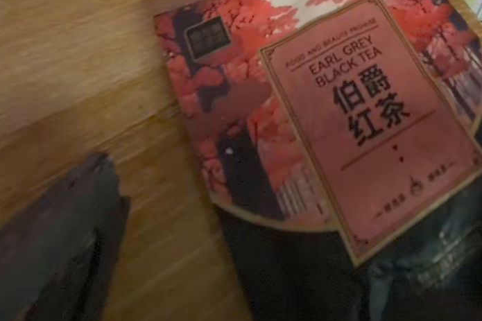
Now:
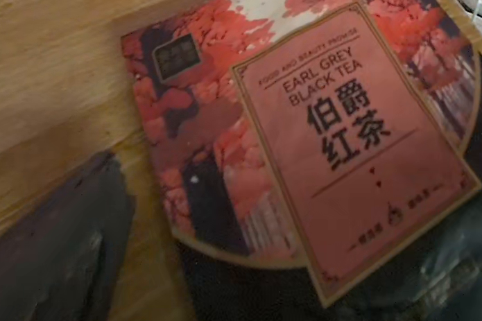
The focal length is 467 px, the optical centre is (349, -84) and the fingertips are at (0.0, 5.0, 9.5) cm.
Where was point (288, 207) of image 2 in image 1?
[320, 177]
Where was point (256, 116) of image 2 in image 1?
[286, 95]
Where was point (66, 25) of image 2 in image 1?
[94, 4]
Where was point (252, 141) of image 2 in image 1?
[282, 118]
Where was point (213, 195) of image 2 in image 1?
[247, 165]
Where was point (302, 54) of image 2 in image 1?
[325, 40]
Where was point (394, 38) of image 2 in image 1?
[410, 29]
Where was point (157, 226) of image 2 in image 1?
[195, 192]
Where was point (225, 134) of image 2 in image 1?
[257, 110]
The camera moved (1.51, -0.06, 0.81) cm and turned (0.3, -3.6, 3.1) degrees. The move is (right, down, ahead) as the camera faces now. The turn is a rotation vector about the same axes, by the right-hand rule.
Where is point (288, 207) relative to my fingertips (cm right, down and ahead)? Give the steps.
In image 1: (320, 177)
Lens distortion: small
Without the rotation = (320, 177) rotated by (-0.3, 3.6, -3.1) degrees = (364, 180)
Disparity in x = 364 - 288 = 76 px
Pixels from centre = 364 - 349 = 15 px
Depth = (focal length * move right - pixels from centre * move ahead) / disparity = (467 * 1.51 - 15 * 0.81) / 76 = (705.17 - 12.15) / 76 = 693.02 / 76 = 9.1 cm
Right of the camera ≈ -1.2 cm
Down from the camera ≈ 5.3 cm
Offset = (right, down, depth) - fingertips = (-1.2, 5.3, 9.1) - (0.0, 5.0, 9.5) = (-1.2, 0.3, -0.4) cm
Between the fingers? yes
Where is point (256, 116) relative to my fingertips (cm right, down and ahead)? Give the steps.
In image 1: (286, 95)
Lens distortion: small
Without the rotation = (286, 95) rotated by (-0.3, 3.6, -3.1) degrees = (325, 99)
Disparity in x = 325 - 256 = 69 px
Pixels from centre = 325 - 349 = -24 px
Depth = (focal length * move right - pixels from centre * move ahead) / disparity = (467 * 1.51 - (-24) * 0.81) / 69 = (705.17 - (-19.44)) / 69 = 724.61 / 69 = 10.5 cm
Right of the camera ≈ -2.1 cm
Down from the camera ≈ 4.2 cm
Offset = (right, down, depth) - fingertips = (-2.1, 4.2, 10.5) - (0.0, 5.0, 9.5) = (-2.1, -0.8, 1.0) cm
Between the fingers? maybe
